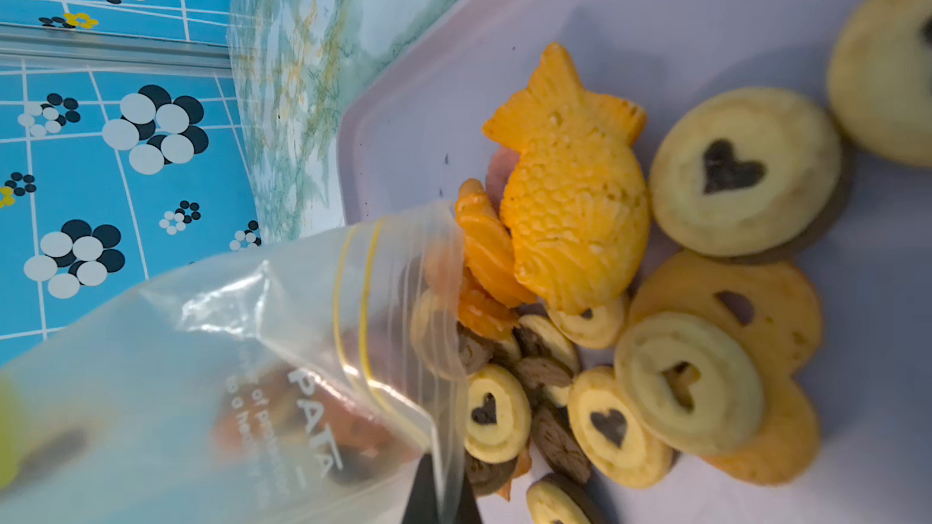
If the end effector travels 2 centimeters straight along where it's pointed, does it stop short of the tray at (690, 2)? yes
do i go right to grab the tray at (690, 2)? yes
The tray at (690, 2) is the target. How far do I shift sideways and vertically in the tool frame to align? 6.0 centimeters right and 9.6 centimeters up
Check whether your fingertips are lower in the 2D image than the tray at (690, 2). yes
